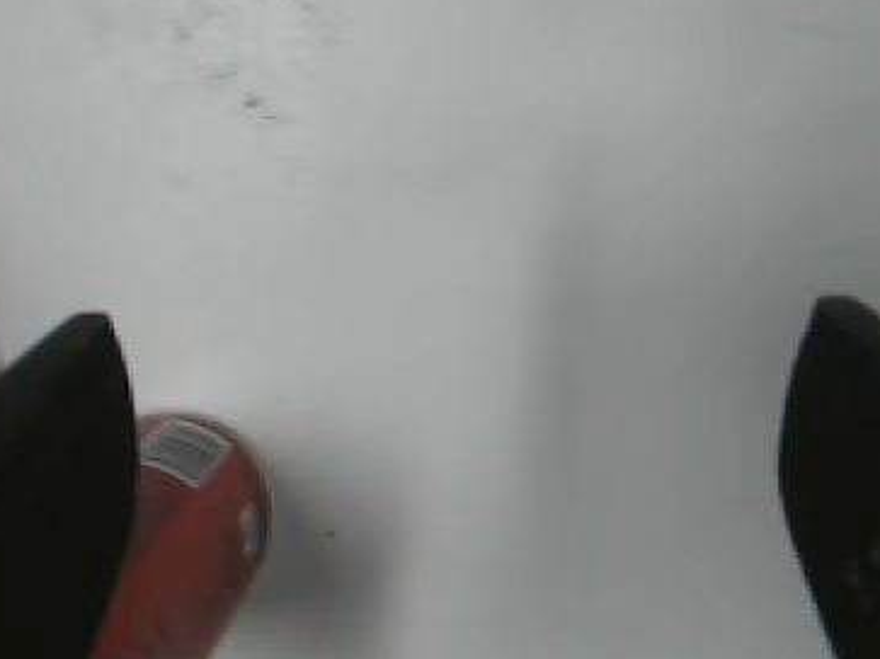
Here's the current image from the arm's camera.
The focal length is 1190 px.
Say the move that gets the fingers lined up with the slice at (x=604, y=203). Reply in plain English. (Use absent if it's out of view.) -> absent
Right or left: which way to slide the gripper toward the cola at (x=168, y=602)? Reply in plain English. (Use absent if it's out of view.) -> I'd say left.
